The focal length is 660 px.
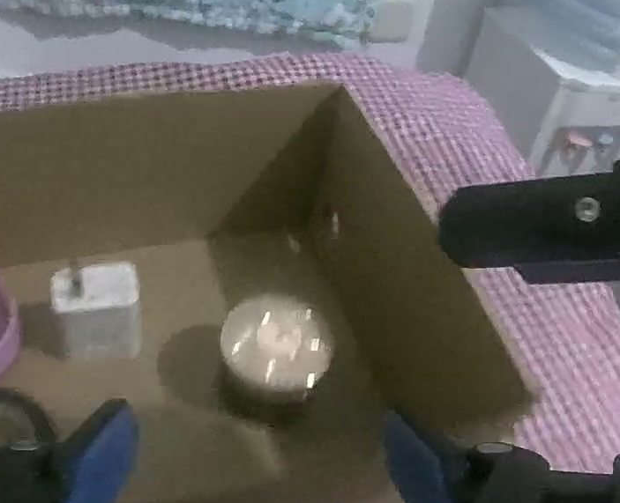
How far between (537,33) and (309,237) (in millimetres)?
773

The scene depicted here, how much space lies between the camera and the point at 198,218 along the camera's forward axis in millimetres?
393

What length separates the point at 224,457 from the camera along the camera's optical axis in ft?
1.04

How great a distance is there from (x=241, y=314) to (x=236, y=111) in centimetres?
10.7

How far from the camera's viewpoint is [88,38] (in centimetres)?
94.2

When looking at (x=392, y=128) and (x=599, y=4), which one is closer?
(x=392, y=128)

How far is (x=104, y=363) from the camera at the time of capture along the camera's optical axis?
34.0cm

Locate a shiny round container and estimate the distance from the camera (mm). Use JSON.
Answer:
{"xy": [276, 355], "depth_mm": 315}

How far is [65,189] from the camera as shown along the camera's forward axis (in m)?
0.34

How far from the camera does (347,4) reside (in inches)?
39.77

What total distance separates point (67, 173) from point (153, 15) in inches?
26.71

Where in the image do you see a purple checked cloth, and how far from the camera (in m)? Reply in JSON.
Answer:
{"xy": [568, 350], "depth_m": 0.405}

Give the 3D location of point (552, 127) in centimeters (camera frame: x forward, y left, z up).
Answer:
(102.1, -39.5, 20.2)

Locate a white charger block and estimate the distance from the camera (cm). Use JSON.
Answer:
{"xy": [95, 312], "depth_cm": 30.8}

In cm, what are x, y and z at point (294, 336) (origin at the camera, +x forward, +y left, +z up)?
(32.5, 0.8, -4.1)

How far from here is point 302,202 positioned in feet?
1.34

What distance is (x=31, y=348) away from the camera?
336 mm

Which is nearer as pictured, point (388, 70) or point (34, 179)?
point (34, 179)

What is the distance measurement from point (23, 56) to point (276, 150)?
0.73 metres

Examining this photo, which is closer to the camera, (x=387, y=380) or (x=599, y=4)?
(x=387, y=380)
